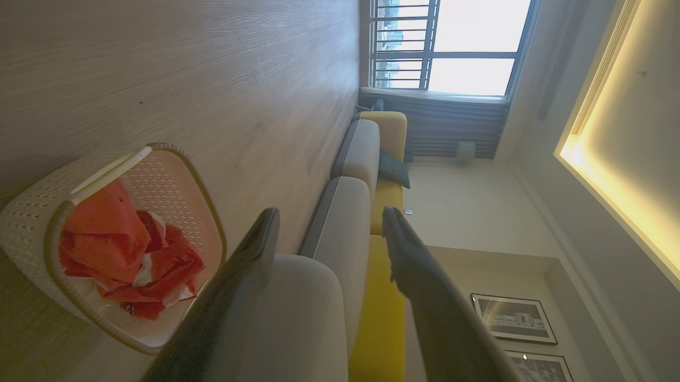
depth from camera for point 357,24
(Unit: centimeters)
Approximately 323.9 cm.
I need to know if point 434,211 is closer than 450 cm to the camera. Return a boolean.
True
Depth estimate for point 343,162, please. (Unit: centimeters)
Approximately 223.1 cm.
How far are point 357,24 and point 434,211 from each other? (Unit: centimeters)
Approximately 252.5 cm.
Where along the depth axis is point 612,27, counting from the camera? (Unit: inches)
Approximately 98.1 in.
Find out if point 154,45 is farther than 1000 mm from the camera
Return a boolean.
False
